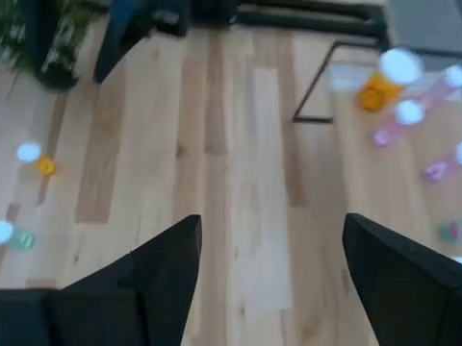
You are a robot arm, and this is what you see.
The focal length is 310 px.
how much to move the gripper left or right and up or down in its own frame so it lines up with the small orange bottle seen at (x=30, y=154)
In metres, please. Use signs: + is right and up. (-0.287, -0.059)
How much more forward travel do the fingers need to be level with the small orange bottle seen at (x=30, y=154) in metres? 0.283
